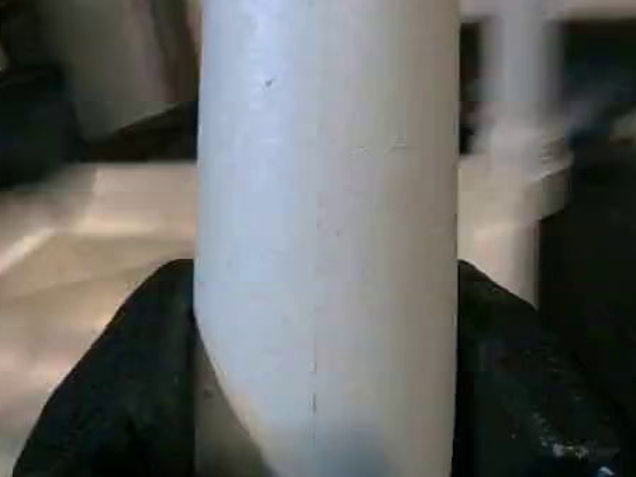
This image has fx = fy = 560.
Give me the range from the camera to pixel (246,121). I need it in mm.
about 74 millimetres
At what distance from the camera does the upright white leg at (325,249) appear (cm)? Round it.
about 7 centimetres
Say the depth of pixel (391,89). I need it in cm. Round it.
about 7 centimetres
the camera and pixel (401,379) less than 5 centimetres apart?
no
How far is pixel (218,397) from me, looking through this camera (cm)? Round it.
about 8 centimetres
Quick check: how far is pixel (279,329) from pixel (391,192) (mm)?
about 23 millimetres
